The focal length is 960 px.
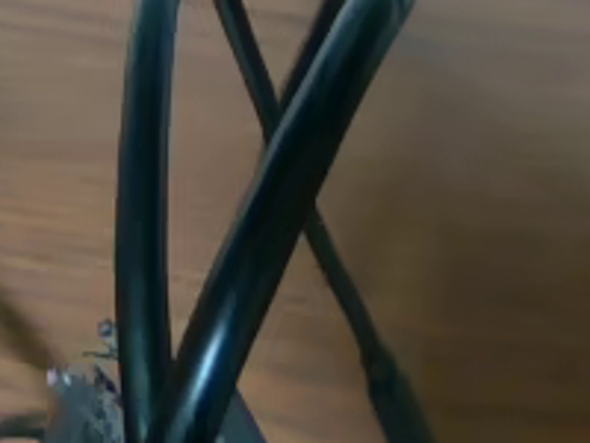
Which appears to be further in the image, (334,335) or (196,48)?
(196,48)

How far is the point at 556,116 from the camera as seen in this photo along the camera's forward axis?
0.391 m

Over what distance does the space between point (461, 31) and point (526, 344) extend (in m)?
0.135

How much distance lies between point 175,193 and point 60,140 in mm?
54

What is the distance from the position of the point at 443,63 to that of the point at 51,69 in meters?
0.163

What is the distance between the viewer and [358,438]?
1.089 feet

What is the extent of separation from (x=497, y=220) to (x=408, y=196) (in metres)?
0.032

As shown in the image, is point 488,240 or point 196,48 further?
point 196,48

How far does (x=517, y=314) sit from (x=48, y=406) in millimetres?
166

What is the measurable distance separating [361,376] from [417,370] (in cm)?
1.9

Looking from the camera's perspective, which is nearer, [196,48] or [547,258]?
[547,258]

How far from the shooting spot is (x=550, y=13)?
41.4cm

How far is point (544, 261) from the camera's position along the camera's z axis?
363mm

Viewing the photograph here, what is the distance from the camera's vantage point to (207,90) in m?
0.391

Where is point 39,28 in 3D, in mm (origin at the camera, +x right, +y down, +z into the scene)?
(-112, -84, 404)

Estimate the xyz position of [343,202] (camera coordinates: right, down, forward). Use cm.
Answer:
(1.7, -0.8, 37.1)

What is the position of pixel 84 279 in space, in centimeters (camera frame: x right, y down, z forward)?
(-7.9, 2.1, 35.2)

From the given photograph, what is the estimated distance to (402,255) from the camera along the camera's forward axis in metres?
0.362

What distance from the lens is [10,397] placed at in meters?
0.331

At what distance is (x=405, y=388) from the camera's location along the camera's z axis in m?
0.340

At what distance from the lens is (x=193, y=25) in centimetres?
40.5
